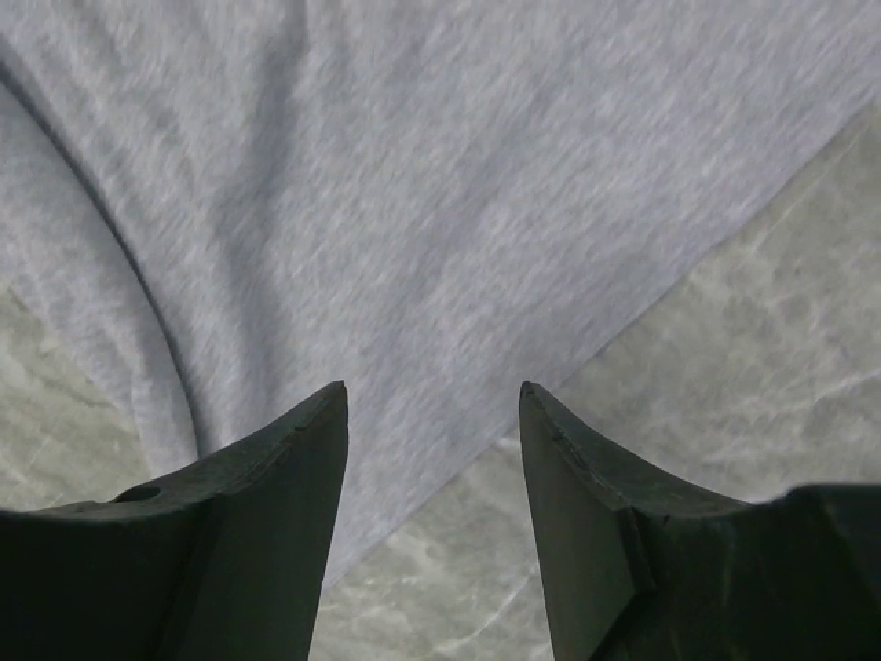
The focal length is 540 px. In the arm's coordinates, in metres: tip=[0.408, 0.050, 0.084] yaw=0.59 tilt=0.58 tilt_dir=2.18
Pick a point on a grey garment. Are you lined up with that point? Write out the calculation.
Grey garment: pixel (417, 200)
Spot straight below the gripper: (441, 323)
Offset right in the picture: about -0.008 m
Offset up in the picture: about 0.047 m
Picture right, in the arm's axes = (cos(yaw), sin(yaw)) = (cos(0.59), sin(0.59)) = (0.831, 0.556)
Picture up, in the arm's axes = (-sin(yaw), cos(yaw)) = (-0.556, 0.831)
Move = offset right * picture right + offset up * picture up = -0.008 * (0.831, 0.556) + 0.047 * (-0.556, 0.831) = (-0.033, 0.035) m
Goal = tip + move = (0.408, 0.050) + (-0.033, 0.035) = (0.375, 0.085) m
Distance to move = sqrt((-0.033)^2 + 0.035^2) = 0.048 m
Lined up (within 0.02 m)? 0.048 >= 0.02, so no
